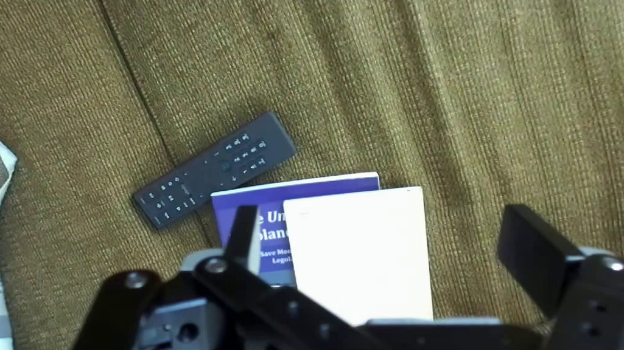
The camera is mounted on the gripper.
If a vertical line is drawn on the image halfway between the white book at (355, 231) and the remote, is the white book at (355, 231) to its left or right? right
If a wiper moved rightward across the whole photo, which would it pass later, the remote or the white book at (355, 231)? the white book
